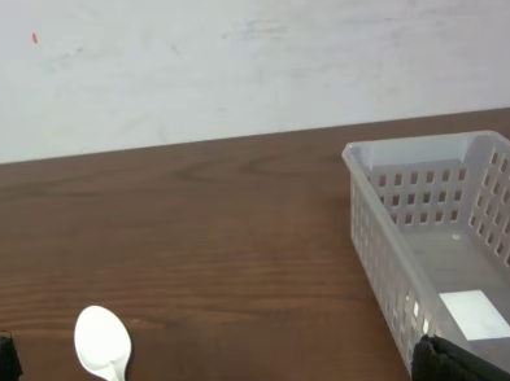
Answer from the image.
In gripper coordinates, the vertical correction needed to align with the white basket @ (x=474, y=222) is 9.1 centimeters down.
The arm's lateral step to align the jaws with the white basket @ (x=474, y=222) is 22.1 centimeters right.
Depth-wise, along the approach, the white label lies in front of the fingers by 15.8 centimeters.
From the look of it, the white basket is 35.0 centimeters from the camera.
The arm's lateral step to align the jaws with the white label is 18.9 centimeters right.
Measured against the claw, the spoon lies left.
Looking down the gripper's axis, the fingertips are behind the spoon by 16.7 centimeters.
